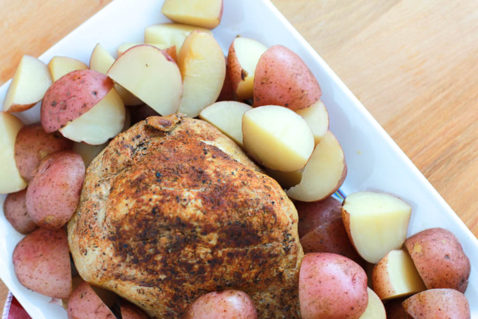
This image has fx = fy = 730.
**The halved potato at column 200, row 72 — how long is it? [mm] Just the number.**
57

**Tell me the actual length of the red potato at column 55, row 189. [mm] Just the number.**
51

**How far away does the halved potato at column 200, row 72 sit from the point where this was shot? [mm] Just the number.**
487

